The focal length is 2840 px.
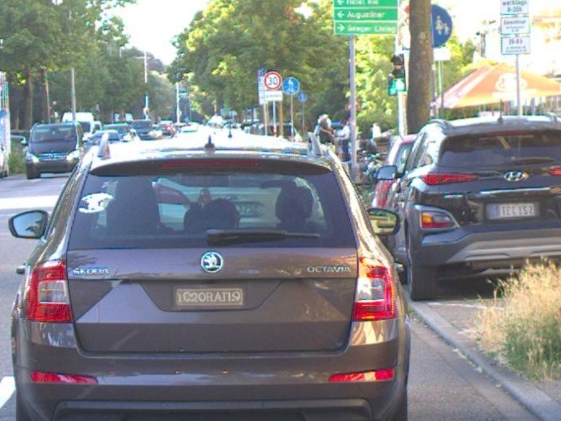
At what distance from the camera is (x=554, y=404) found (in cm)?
1553

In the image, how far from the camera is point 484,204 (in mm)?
24409

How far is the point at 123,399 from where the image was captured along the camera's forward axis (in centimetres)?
1133

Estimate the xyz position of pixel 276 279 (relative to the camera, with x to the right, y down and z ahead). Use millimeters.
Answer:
(-17, 277, 11431)

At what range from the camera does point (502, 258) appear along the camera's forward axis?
962 inches

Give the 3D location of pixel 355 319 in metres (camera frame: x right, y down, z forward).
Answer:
(0.30, 0.44, 11.49)

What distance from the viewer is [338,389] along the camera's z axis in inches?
449

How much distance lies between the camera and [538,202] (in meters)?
24.2

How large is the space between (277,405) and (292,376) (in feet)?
0.43

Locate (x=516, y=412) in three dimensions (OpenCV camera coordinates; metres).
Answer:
(1.28, 1.08, 15.40)

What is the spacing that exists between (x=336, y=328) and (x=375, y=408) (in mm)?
363

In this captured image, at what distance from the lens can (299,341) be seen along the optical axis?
11.4 meters

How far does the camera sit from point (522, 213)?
79.9ft

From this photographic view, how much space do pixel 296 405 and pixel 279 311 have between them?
15.0 inches

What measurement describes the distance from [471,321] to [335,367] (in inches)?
415

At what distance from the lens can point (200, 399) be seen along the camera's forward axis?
11333 millimetres
